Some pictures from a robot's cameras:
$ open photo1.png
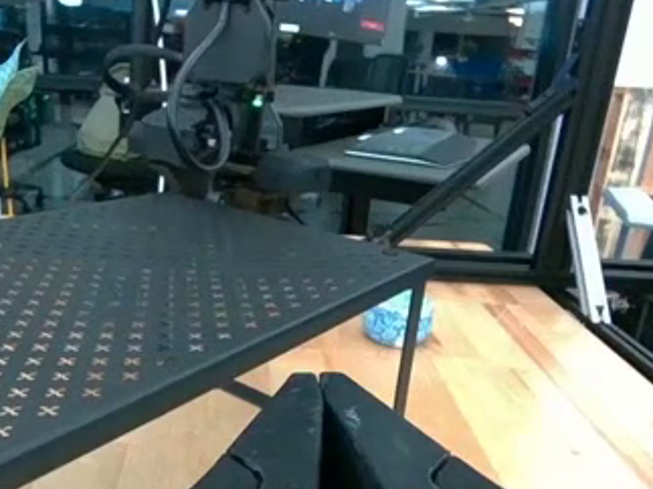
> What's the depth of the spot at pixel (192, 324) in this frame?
26.0 centimetres.
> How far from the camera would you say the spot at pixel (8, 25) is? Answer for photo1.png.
287.1 centimetres.
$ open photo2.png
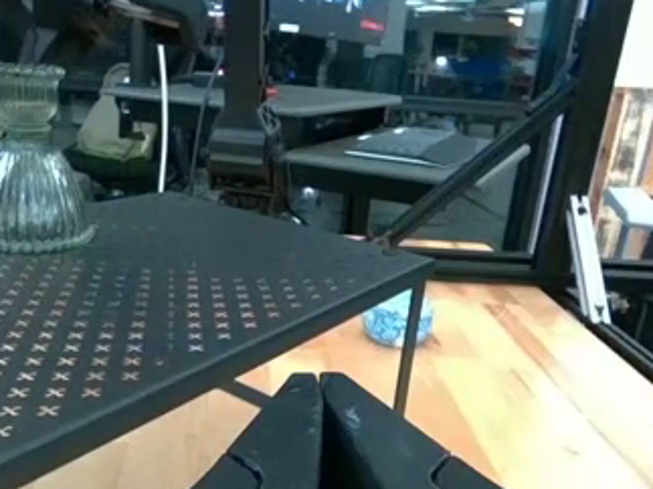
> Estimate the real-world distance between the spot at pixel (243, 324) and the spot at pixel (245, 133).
45.6 centimetres.
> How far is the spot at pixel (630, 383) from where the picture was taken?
57.8 centimetres.
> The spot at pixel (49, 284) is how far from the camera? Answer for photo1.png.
28.5 centimetres.
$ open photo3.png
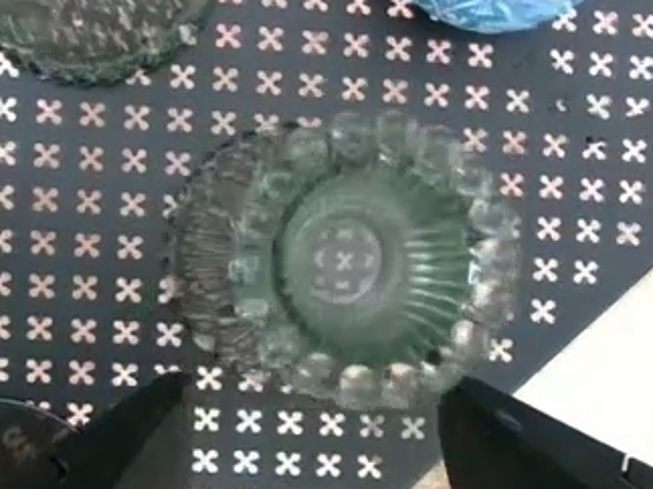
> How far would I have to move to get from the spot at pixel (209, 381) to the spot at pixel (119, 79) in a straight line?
8.2 centimetres.
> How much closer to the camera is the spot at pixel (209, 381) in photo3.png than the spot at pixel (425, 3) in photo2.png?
319.9 centimetres.
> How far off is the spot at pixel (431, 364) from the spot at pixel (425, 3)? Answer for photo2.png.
311.1 centimetres.
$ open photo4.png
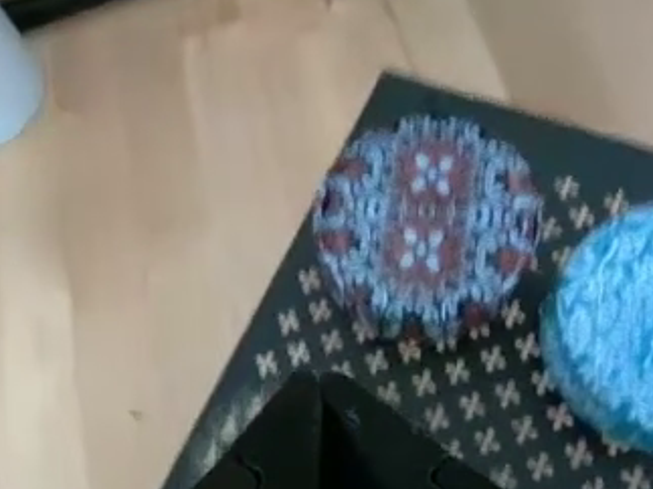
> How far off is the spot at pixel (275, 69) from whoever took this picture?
43.1 centimetres.
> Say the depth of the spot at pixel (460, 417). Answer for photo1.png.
48.2 centimetres.
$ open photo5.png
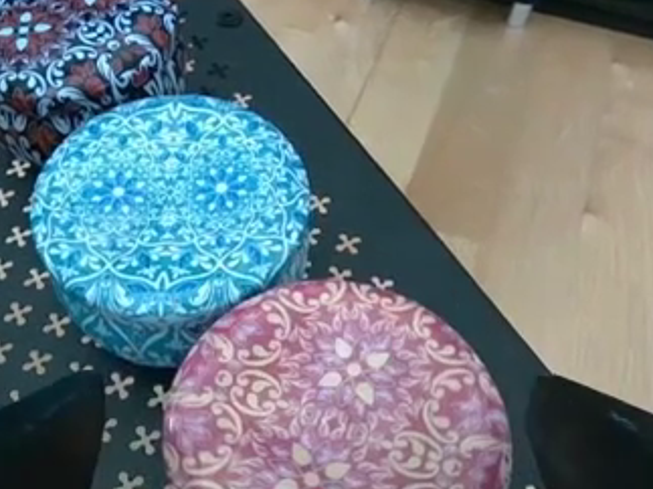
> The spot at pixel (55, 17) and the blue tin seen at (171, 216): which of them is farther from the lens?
The spot at pixel (55, 17).
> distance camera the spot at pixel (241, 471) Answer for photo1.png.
6.8 centimetres.
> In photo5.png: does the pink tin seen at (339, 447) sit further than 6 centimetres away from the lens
Yes.
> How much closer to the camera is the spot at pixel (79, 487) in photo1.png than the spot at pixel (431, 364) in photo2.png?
21.5 centimetres.
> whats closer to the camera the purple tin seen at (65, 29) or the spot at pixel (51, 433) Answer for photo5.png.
The spot at pixel (51, 433).
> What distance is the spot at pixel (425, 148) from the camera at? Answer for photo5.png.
39.5 centimetres.
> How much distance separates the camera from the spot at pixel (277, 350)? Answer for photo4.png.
21.5 centimetres.
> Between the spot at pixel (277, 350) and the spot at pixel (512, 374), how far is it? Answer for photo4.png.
7.3 centimetres.
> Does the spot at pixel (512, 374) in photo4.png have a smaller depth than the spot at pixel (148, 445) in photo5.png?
No.
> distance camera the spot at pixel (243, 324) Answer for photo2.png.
26.5 centimetres.
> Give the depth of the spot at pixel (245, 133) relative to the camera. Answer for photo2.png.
69.4 centimetres.
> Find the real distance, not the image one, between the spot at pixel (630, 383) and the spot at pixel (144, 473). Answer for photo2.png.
41.8 centimetres.
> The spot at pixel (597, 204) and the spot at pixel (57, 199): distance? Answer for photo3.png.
14.6 centimetres.
